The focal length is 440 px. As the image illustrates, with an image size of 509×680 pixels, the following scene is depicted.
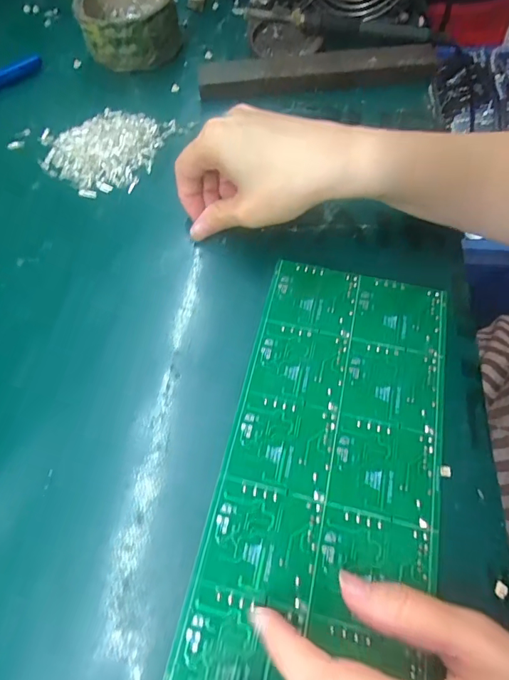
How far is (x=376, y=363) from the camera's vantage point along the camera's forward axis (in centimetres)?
25.6

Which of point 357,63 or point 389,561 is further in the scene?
point 357,63

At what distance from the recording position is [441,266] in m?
0.30

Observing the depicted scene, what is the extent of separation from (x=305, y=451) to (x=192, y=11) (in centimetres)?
43.3

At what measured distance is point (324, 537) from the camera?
0.22m

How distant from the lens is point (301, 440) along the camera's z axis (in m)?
0.24

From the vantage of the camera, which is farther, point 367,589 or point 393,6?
point 393,6

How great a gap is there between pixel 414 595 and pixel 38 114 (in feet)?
1.41

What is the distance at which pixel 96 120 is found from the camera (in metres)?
0.35

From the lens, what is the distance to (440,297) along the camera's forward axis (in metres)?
0.27

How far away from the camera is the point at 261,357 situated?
25.9 cm

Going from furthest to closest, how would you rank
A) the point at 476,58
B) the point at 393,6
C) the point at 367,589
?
the point at 476,58
the point at 393,6
the point at 367,589

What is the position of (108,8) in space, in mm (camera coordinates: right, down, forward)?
(-138, -312, 389)

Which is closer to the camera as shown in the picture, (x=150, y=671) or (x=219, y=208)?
(x=150, y=671)

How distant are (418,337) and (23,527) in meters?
0.23

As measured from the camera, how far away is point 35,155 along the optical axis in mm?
340

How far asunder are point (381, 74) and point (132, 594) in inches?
16.19

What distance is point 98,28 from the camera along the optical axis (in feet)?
1.15

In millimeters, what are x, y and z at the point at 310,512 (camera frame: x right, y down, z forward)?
(27, 83, 224)

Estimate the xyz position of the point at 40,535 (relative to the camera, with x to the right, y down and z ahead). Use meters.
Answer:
(-0.104, 0.094, 0.226)

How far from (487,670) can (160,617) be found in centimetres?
13.3

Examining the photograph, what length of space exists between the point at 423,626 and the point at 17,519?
0.19 metres

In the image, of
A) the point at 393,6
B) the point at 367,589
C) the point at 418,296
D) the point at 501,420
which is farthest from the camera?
the point at 393,6
